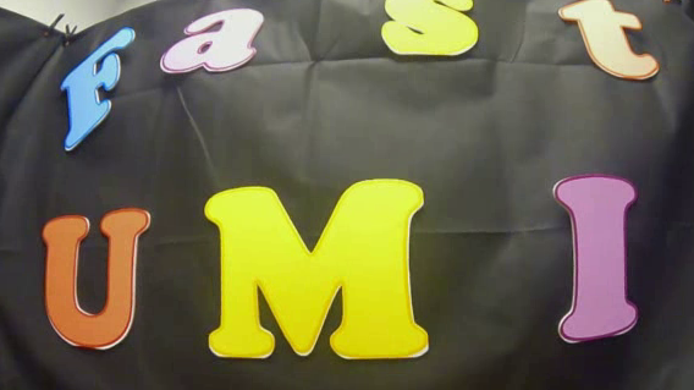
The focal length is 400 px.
The spot at pixel x=130, y=142: less than 200 centimetres from camera? Reply YES or NO. YES
Okay, the spot at pixel x=273, y=225 versus the spot at pixel x=126, y=124: which one's closer to the camera? The spot at pixel x=273, y=225
The spot at pixel x=345, y=250 or the spot at pixel x=315, y=7, farther from camera? The spot at pixel x=315, y=7
Where along the depth axis is the spot at pixel x=208, y=229, counting from the camera, in centimetres? Roughly 62.9 centimetres
Depth to the spot at pixel x=593, y=60, please. Report lengths in centimetres. Roughly 68.7 centimetres
